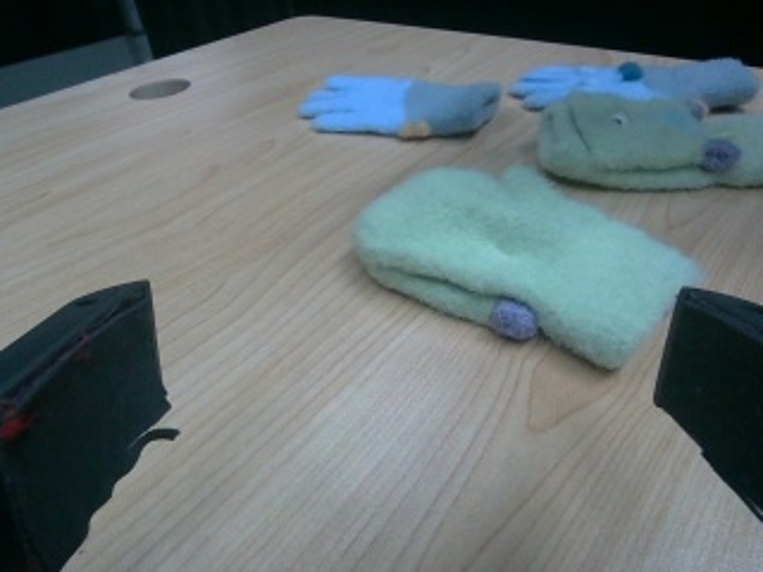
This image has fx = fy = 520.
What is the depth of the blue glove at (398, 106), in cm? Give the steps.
Physical size ≈ 12.7 cm
Opposite edges: (306, 100), (494, 114)
Apparent size = sqrt((494 - 306)^2 + (114 - 100)^2) = 189 px
Depth = focal length * physical size / apparent size = 520 * 12.7 / 189 = 34.9 cm
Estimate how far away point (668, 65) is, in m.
0.384
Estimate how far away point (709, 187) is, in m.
0.245
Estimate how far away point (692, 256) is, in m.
0.204
